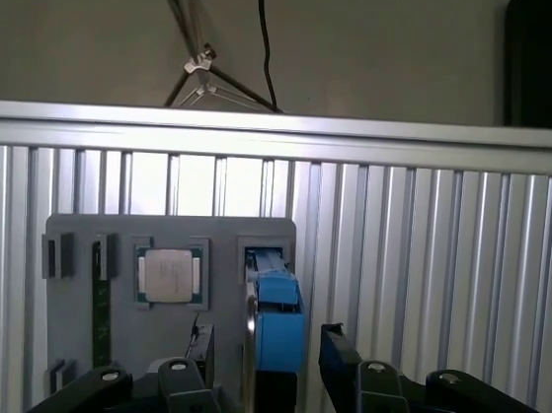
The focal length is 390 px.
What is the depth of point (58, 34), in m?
1.115
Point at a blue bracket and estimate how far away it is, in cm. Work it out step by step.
Pixel: (279, 316)
Edges: (258, 312), (303, 308)
Span in the image = √((303 - 258)² + (312 - 308)²) = 45 px
Actual span ≈ 2.0 cm
Distance from the camera = focal length × actual span / span in the image = 390 × 2.0 / 45 = 17.3 cm
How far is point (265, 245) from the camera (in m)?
0.307
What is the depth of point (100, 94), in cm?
111.5
